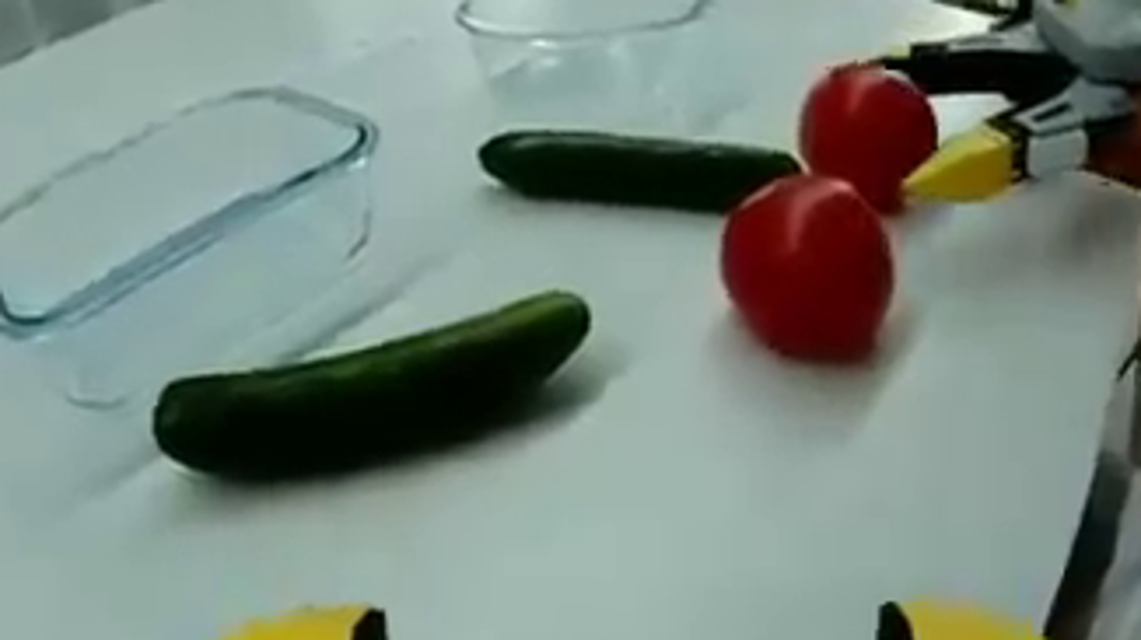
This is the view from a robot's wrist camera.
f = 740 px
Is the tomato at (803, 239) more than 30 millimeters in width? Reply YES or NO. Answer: YES
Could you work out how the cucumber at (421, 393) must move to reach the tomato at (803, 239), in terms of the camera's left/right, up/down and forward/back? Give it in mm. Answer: 128 right; 50 up; 24 forward
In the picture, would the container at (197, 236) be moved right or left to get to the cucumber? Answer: right
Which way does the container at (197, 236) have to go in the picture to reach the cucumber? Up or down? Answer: down
